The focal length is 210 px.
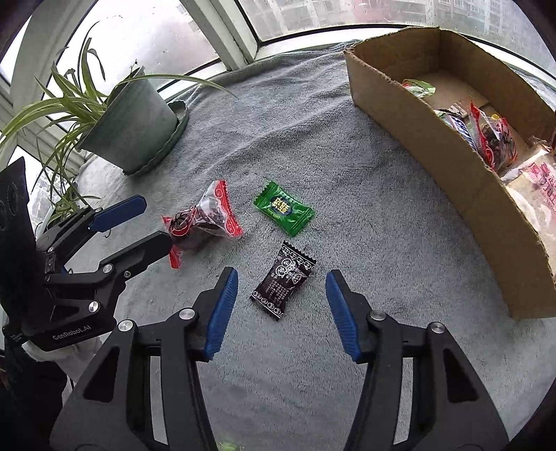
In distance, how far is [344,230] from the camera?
0.145 metres

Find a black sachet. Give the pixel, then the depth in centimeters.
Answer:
[283,280], 13.8 centimeters

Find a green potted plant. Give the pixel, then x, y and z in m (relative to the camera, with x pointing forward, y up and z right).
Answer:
[129, 125], at (0.198, 0.117, -0.187)

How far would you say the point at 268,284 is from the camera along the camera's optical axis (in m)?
0.140

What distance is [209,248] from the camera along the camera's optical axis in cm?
17.8

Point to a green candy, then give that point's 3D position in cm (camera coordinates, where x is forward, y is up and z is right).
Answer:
(284,207), at (16.1, 0.9, 0.4)

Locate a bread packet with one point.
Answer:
(535, 187)

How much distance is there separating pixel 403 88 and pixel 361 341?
0.137 metres

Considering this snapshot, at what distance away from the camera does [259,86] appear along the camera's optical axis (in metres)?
0.246

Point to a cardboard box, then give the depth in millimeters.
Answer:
(452,167), 98 millimeters

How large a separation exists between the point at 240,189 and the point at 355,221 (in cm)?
10.3

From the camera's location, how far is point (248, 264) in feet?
0.529

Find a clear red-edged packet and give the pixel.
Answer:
(205, 219)

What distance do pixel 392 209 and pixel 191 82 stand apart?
0.382 metres

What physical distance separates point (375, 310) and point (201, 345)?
6.9 centimetres

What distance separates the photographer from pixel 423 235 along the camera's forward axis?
0.404ft

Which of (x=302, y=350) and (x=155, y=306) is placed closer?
(x=302, y=350)

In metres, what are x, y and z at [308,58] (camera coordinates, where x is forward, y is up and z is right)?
(0.239, 0.230, 0.041)

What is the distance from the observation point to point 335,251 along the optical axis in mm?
142

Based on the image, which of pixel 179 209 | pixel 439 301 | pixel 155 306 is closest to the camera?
pixel 439 301

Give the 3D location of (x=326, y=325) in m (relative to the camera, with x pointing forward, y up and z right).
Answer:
(0.126, -0.070, 0.031)

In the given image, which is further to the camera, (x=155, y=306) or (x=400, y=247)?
(x=155, y=306)

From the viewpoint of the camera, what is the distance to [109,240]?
9.94 inches
